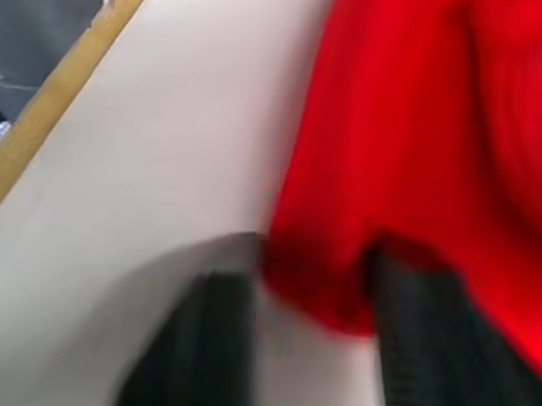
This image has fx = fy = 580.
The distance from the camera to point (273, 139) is 4.2 inches.
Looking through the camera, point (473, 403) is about 2.5 inches away.
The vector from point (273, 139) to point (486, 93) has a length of 1.8 inches.
